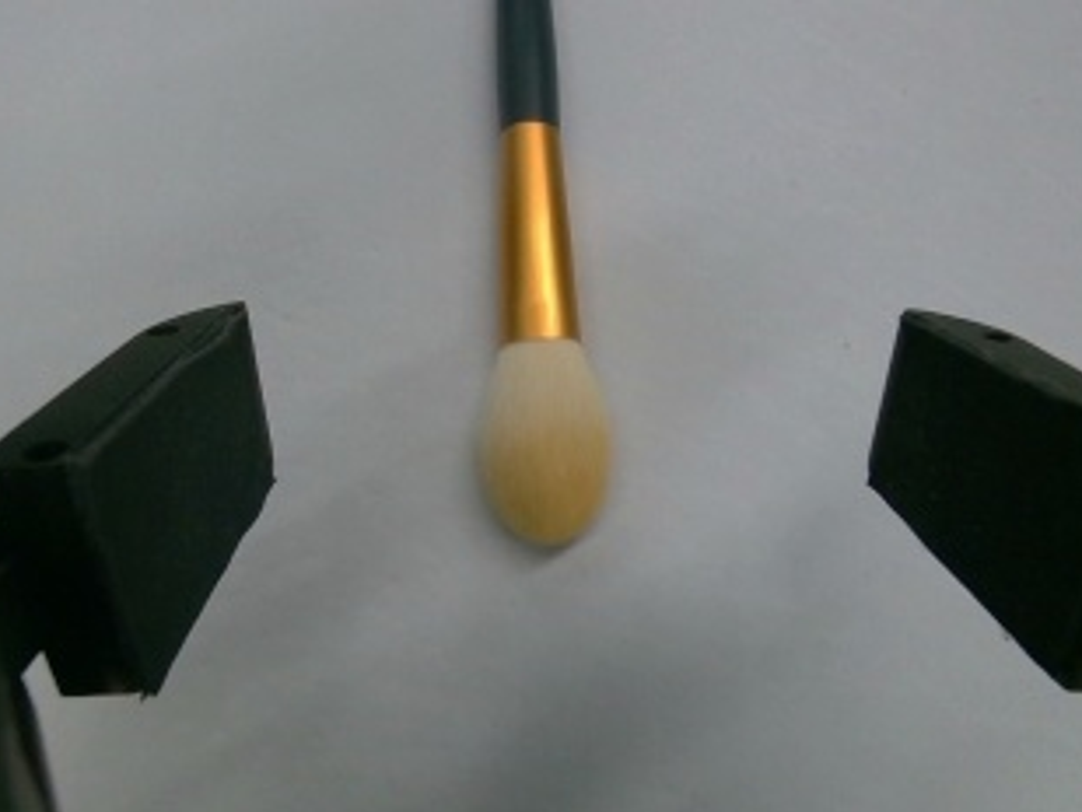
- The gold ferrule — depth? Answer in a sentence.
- The camera sees the gold ferrule at a depth of 144 millimeters.
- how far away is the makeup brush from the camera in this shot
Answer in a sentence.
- Looking through the camera, the makeup brush is about 135 millimeters away.
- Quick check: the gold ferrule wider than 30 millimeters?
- Nope
